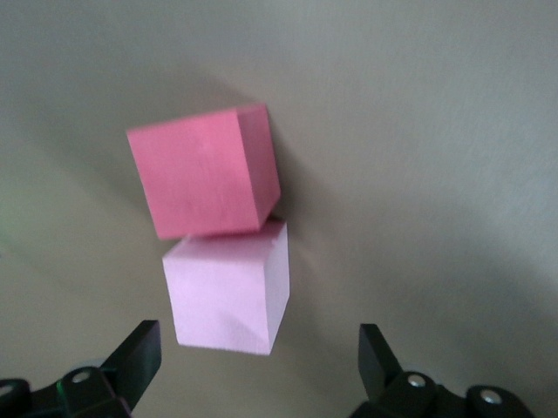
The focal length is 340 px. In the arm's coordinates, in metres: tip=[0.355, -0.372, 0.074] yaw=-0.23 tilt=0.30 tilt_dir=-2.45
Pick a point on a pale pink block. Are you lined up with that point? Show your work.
Pale pink block: at (227, 282)
Spot straight below the gripper: (273, 304)
Error right in the picture: about -0.023 m
Error up in the picture: about 0.017 m
Picture right, in the arm's axes = (cos(yaw), sin(yaw)) = (cos(-0.23), sin(-0.23)) = (0.974, -0.228)
Picture up, in the arm's axes = (-sin(yaw), cos(yaw)) = (0.228, 0.974)
Move = error right * picture right + error up * picture up = -0.023 * (0.974, -0.228) + 0.017 * (0.228, 0.974) = (-0.019, 0.022) m
Target = tip + move = (0.355, -0.372) + (-0.019, 0.022) = (0.336, -0.350) m
Length of the move = sqrt((-0.019)^2 + 0.022^2) = 0.029 m
Lined up (within 0.02 m)? 0.029 >= 0.02, so no
